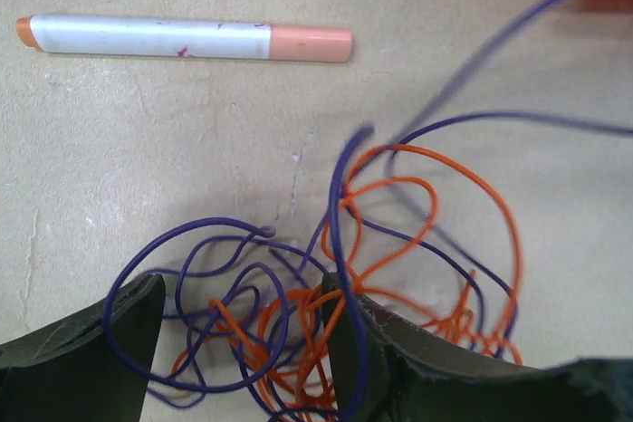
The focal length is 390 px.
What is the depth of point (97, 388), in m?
0.09
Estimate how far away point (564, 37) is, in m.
0.16
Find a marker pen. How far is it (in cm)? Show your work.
Pixel: (53, 32)
Edge pixels: (16, 32), (353, 44)
Apparent size = sqrt((353 - 16)^2 + (44 - 32)^2) = 337 px
Actual size: about 12.3 cm
Depth = focal length * actual size / apparent size = 390 * 12.3 / 337 = 14.2 cm
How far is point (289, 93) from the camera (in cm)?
15.4
